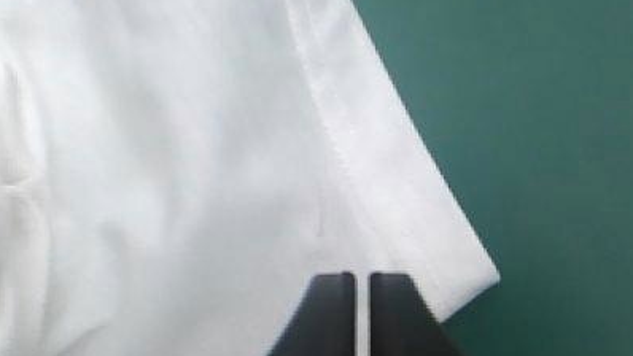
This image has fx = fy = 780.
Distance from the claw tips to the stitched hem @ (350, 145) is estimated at 9 cm.
